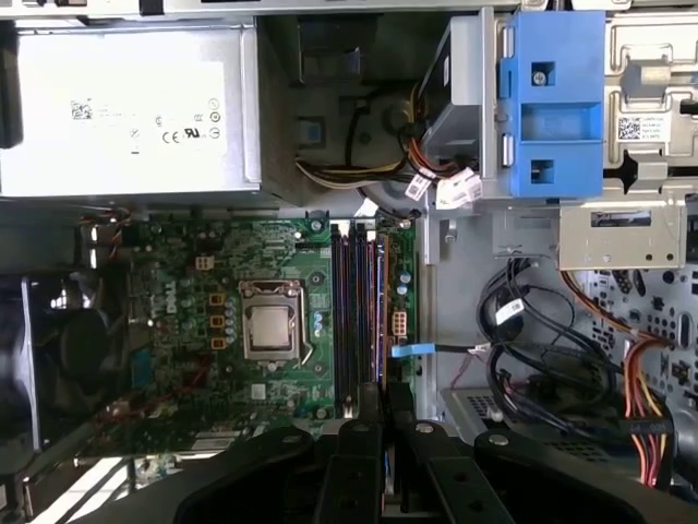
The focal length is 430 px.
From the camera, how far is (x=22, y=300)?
0.731ft

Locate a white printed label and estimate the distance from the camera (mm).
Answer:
(121,110), 206 mm

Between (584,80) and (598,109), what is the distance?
1.5cm

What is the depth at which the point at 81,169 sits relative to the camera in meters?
0.208

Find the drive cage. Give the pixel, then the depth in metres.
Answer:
[656, 60], 0.196 metres

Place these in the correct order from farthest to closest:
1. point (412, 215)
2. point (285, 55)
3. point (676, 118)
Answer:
point (412, 215), point (285, 55), point (676, 118)

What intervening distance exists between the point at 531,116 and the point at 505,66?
0.026 meters

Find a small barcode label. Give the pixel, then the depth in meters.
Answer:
(637,128), 0.200 meters

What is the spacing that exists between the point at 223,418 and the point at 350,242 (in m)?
0.171

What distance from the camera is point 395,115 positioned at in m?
0.353

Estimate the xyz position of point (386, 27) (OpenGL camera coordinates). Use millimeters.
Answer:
(19, 122, -219)

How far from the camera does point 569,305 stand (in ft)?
1.203

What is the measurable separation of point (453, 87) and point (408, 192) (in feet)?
0.419

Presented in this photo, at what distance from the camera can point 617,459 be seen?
250mm

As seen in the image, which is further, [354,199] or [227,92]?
[354,199]

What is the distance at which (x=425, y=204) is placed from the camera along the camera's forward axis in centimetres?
35.6

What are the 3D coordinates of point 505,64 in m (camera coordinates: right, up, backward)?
(0.072, 0.093, -0.196)

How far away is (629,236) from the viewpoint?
0.204 meters

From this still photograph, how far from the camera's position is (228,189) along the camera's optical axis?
0.684 feet

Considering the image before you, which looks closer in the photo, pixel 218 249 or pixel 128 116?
pixel 128 116
